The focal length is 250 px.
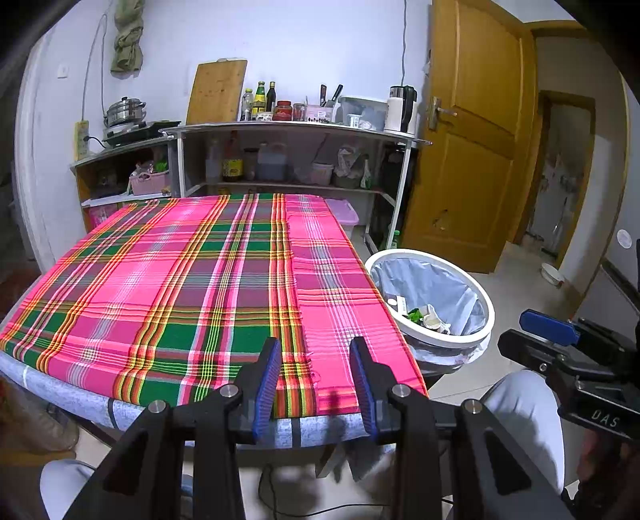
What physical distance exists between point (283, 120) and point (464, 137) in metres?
0.966

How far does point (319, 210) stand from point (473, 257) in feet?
4.328

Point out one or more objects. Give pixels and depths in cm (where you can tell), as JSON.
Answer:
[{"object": "table", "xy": [64, 390]}, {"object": "plaid tablecloth", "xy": [192, 288], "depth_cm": 27.5}]

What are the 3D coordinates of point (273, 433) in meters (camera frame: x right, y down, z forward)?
(-0.033, 0.116, 0.157)

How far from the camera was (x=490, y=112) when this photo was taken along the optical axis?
2.814 feet

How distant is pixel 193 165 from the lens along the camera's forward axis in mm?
1031

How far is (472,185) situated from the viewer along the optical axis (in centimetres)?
111.9

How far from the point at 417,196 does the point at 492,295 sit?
0.791 metres

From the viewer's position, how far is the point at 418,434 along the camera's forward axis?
5.6 cm

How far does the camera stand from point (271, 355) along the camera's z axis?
0.104 meters

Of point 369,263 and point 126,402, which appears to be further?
point 369,263

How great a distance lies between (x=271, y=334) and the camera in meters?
0.230

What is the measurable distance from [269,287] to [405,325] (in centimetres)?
17.8

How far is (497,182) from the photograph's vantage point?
1.102m

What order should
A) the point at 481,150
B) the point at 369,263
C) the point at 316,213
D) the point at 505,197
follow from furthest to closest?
1. the point at 505,197
2. the point at 481,150
3. the point at 316,213
4. the point at 369,263

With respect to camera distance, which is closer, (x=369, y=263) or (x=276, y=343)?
(x=276, y=343)

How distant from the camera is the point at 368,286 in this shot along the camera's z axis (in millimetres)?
313

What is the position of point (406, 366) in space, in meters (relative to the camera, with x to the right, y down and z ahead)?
(0.083, 0.081, 0.210)
